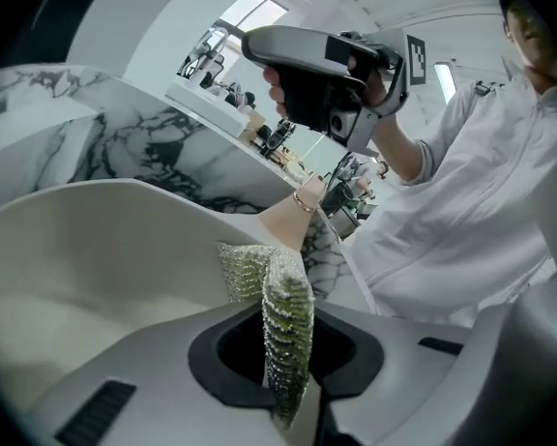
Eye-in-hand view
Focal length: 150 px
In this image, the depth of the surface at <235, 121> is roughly 42.5 cm.
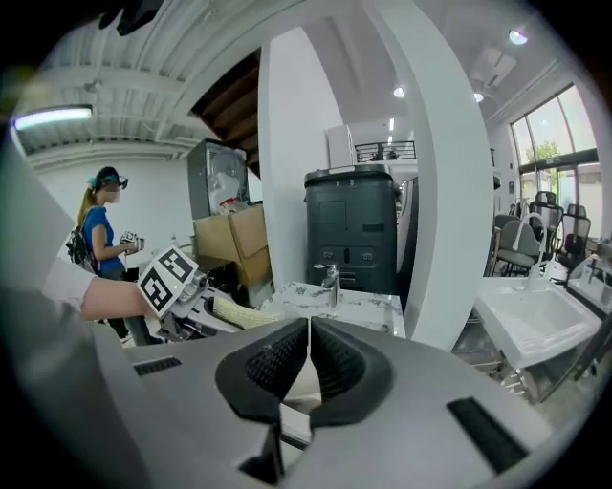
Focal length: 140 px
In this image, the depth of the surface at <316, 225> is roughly 87.4 cm.
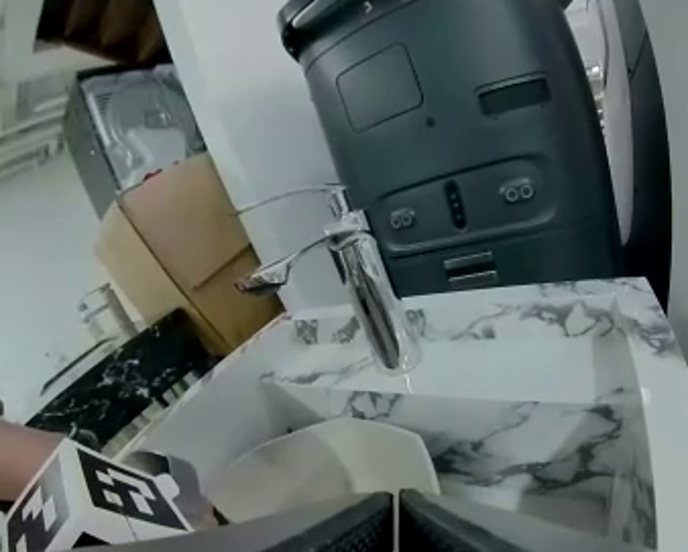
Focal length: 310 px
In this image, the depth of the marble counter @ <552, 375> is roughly 19.0 cm.
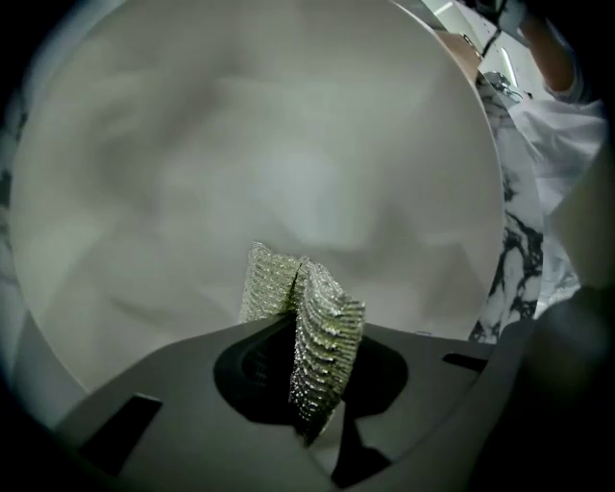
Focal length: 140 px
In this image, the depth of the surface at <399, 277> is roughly 11.6 cm.
